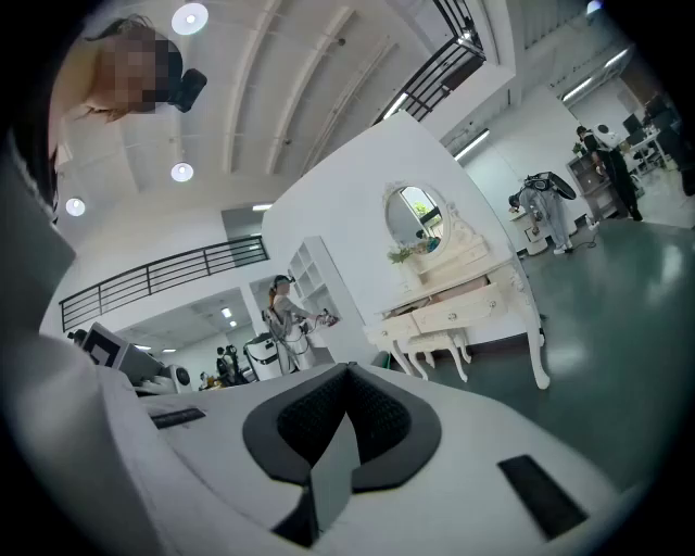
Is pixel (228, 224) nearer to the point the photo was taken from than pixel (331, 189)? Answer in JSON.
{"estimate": false}
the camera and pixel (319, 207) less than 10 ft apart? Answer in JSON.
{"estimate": true}
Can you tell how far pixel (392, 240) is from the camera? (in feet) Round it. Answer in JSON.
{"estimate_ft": 5}
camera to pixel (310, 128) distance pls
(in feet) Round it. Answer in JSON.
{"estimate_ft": 13}
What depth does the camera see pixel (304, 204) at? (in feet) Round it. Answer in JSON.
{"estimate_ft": 7}
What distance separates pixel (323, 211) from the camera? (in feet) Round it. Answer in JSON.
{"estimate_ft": 6}
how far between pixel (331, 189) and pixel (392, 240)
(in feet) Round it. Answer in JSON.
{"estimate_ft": 3}
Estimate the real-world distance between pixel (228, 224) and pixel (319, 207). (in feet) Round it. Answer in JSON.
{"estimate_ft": 12}
